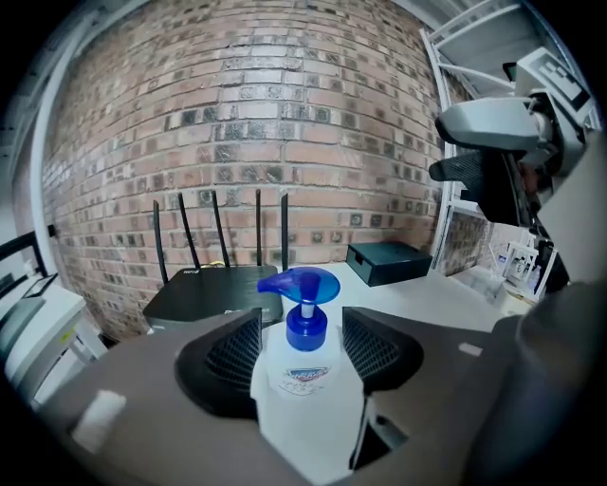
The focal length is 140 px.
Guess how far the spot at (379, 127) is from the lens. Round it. around 36 cm
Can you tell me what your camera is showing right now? A white bottle with a blue pump top sits between two black gripper fingers, with a black device with upright antennas and a dark box on a white surface behind it.
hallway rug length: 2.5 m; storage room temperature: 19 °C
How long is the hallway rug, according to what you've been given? 2.5 m
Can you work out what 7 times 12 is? 84
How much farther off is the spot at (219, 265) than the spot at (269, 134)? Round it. around 8 cm
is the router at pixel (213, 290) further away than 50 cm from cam no
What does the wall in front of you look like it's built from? It appears to be made of bricks.
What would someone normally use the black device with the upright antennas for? Providing Wi-Fi
